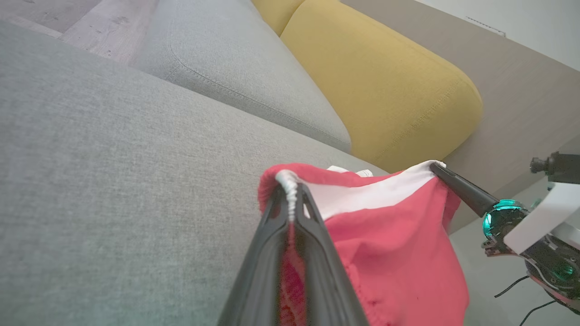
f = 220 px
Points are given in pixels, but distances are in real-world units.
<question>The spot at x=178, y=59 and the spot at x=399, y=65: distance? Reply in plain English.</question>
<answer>Approximately 25.1 inches.</answer>
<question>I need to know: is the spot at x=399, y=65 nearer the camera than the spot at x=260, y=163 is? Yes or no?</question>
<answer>no</answer>
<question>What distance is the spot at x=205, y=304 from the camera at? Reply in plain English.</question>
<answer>Depth: 4.1 inches.</answer>
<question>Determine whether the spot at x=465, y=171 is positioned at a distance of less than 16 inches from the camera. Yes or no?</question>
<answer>no</answer>
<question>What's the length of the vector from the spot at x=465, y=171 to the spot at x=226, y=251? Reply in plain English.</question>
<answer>They're about 35.5 inches apart.</answer>
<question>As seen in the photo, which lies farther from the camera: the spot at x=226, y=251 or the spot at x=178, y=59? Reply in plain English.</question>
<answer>The spot at x=178, y=59 is further.</answer>
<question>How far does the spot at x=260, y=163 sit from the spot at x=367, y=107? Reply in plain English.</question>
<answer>About 25.0 inches, straight-line.</answer>
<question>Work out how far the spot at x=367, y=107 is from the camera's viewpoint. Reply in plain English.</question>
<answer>I'd say 29.0 inches.</answer>
